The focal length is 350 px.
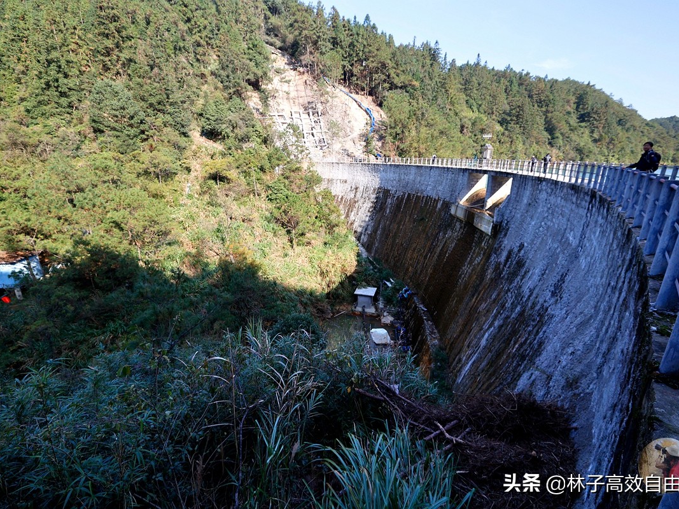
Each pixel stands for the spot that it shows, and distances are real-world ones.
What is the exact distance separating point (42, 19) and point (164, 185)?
28.1 metres

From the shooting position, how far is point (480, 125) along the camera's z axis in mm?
70407

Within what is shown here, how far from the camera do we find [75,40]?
3442cm

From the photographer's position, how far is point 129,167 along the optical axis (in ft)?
76.9

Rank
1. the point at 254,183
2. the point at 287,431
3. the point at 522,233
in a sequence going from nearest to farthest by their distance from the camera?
the point at 287,431 → the point at 522,233 → the point at 254,183

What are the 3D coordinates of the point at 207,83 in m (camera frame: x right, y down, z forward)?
(-16.88, -21.85, 44.47)

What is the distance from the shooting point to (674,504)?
6.98 feet

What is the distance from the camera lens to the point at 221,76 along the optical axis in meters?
45.2

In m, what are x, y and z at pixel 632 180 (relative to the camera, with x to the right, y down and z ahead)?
(5.83, -1.48, 7.05)

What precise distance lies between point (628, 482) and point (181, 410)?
4.43 metres

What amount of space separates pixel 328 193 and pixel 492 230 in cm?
1617

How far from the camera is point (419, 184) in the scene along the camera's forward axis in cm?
2495

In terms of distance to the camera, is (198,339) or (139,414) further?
(198,339)

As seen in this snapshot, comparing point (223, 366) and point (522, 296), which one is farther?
point (522, 296)

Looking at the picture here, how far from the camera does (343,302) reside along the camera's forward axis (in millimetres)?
22647

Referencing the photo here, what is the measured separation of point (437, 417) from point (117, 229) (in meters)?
19.0

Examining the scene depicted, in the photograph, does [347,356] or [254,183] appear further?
[254,183]

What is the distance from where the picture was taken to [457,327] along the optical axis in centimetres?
1335

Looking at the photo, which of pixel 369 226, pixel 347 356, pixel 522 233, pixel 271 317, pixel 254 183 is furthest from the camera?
pixel 369 226

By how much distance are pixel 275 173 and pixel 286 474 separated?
26.4 meters

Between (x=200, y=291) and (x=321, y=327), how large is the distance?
19.9 feet

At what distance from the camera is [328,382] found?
5.29 metres

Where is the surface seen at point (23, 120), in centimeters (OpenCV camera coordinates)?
(-2666, -1129, 2923)
